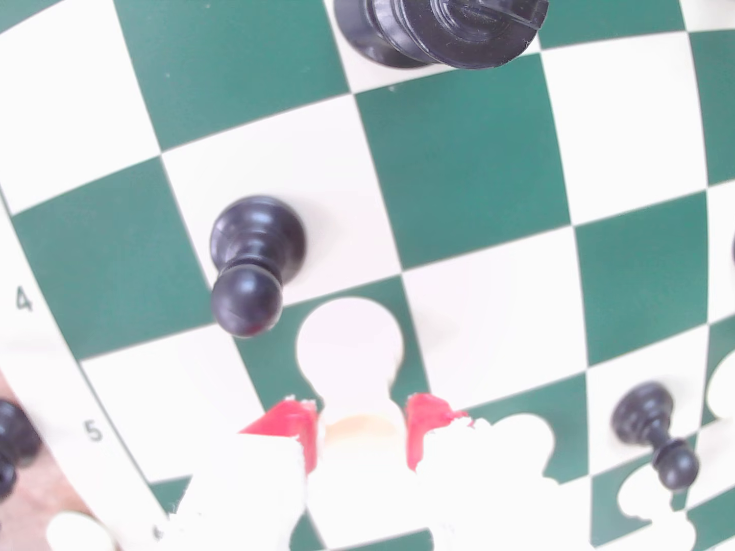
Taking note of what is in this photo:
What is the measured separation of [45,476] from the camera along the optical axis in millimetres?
141

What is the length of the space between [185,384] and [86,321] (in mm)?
26

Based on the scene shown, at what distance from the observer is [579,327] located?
0.443 feet

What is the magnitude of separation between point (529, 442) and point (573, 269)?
0.139ft

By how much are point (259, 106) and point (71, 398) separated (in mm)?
80

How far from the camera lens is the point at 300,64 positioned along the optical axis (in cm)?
10.6

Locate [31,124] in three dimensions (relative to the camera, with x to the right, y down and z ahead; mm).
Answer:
(-65, -30, 104)

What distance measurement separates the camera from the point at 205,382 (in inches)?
5.19

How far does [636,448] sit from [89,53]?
6.45 inches

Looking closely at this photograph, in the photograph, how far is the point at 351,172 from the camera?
0.116m

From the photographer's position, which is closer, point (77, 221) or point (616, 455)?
point (77, 221)

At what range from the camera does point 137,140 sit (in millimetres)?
108

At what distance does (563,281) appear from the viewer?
0.426 feet

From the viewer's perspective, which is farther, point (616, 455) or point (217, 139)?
point (616, 455)

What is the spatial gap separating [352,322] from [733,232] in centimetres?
9.5

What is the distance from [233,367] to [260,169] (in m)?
0.043

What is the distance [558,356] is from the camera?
0.138 meters

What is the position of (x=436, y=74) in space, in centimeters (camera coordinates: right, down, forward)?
(1.3, -3.7, 10.9)

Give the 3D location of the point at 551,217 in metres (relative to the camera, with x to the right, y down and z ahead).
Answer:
(0.037, -0.012, 0.123)

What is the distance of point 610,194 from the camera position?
12.2 centimetres

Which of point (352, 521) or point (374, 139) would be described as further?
point (352, 521)
